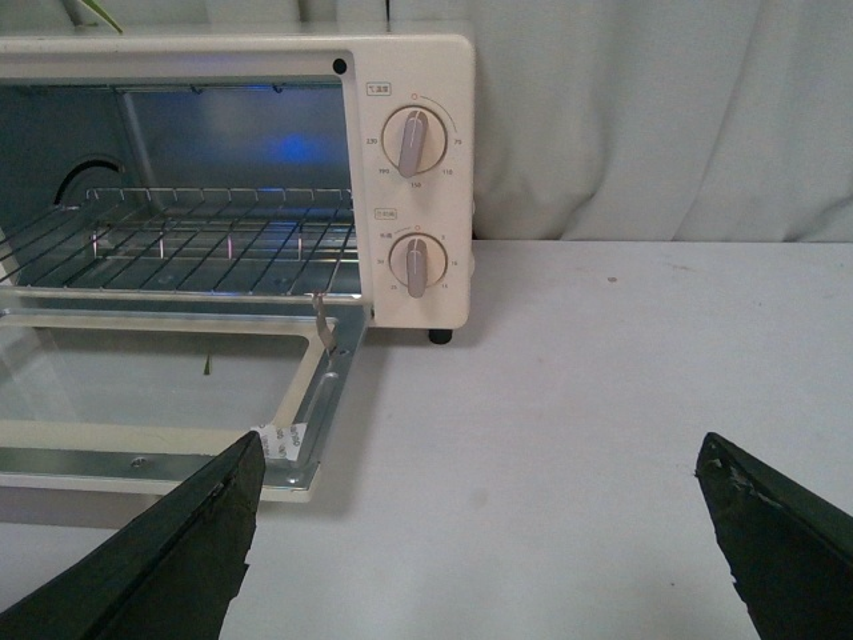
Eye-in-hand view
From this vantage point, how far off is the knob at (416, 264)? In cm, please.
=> 31.5cm.
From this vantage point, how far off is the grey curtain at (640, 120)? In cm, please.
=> 47.1cm.
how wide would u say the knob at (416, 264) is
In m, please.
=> I'd put it at 0.034m.
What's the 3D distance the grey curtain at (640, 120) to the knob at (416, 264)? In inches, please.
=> About 11.5in.
